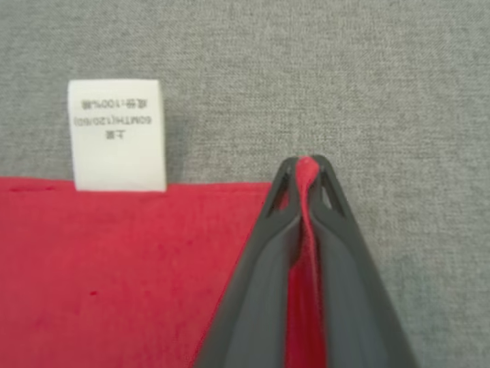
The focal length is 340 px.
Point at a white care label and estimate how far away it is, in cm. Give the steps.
Pixel: (115, 105)
Edges: (115, 79), (118, 191)
Size in pixels = sqrt((118 - 115)^2 + (191 - 79)^2) = 112 px
True size ≈ 3.3 cm
Distance from the camera = focal length * true size / size in pixels = 340 * 3.3 / 112 = 10.0 cm
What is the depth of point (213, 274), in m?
0.091
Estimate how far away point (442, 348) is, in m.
0.086
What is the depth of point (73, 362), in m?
0.083
